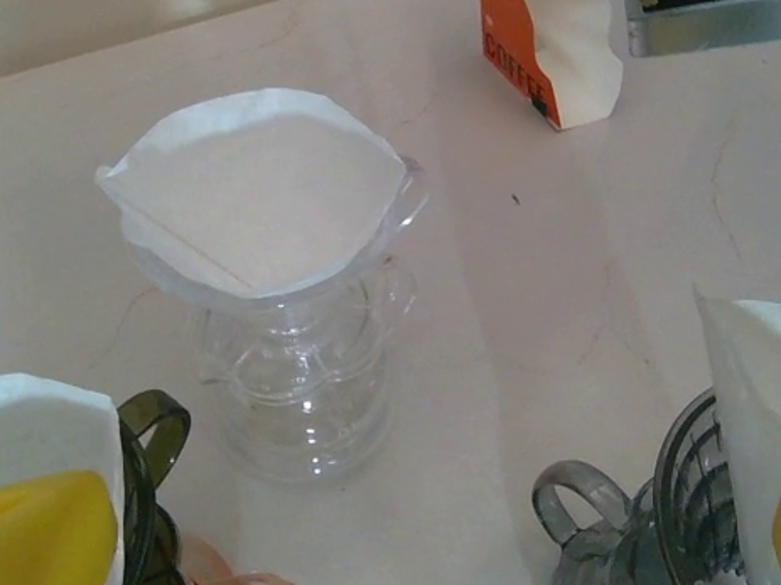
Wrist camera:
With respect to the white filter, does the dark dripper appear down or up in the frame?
Down.
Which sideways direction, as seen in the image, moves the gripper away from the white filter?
Right.
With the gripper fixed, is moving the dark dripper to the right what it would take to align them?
Yes.
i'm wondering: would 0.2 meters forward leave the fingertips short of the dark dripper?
No.
